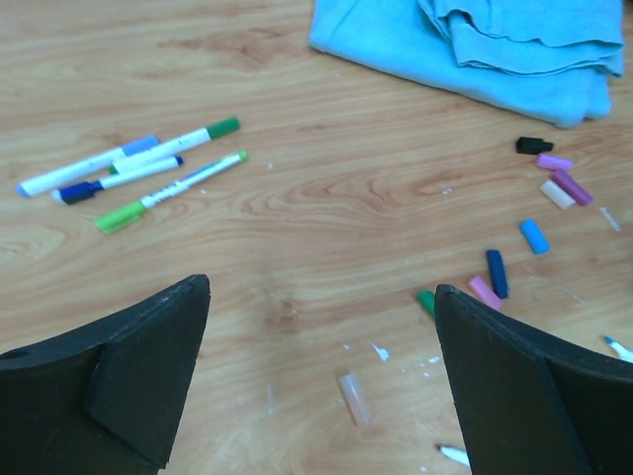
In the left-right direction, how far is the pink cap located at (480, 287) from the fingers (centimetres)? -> Approximately 12.9 centimetres to the right.
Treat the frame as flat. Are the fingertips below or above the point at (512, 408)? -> The fingertips appear above the point at (512, 408) in the frame.
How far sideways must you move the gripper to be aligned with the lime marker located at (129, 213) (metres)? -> That's 0.167 metres to the left.
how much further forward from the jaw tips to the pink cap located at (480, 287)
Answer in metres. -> It's 0.097 metres.
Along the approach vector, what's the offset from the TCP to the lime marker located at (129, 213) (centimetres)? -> Estimated 14.2 centimetres.
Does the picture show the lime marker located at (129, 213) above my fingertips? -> Yes.
